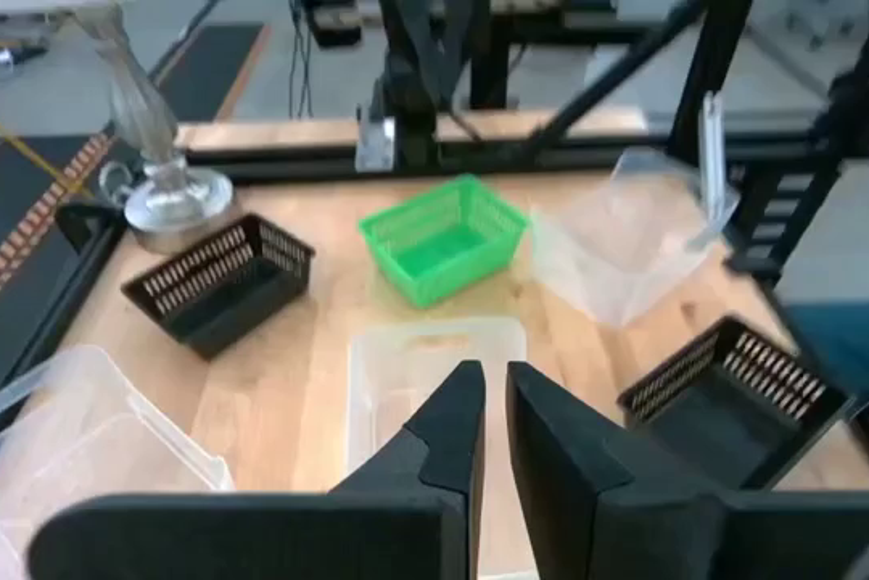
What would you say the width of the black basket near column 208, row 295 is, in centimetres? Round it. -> 16 centimetres
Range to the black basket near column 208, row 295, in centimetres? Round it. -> 55 centimetres
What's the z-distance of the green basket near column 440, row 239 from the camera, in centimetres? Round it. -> 62 centimetres
